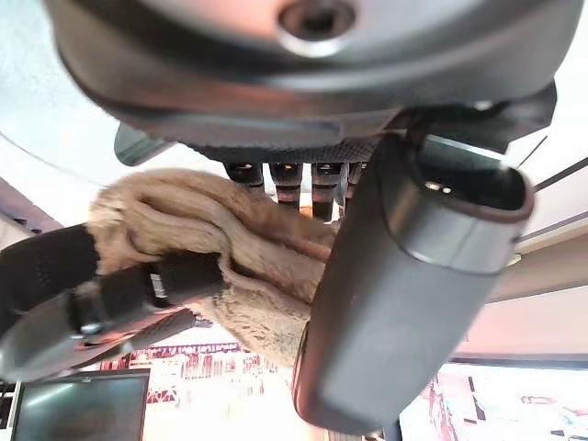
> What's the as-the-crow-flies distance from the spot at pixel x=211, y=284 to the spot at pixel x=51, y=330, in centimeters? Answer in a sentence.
The real-world distance between the spot at pixel x=211, y=284 and the spot at pixel x=51, y=330 is approximately 7.3cm.
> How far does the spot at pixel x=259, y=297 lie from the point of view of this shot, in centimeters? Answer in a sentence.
The depth of the spot at pixel x=259, y=297 is 13.0cm.
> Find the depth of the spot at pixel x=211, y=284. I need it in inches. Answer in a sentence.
The range from the camera to the spot at pixel x=211, y=284 is 5.2in.
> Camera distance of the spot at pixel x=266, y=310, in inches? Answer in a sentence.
In this image, the depth of the spot at pixel x=266, y=310 is roughly 5.1in.
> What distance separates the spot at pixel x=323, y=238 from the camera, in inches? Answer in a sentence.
The estimated depth of the spot at pixel x=323, y=238 from the camera is 5.4in.
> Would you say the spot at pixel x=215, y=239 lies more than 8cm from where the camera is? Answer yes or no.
Yes.
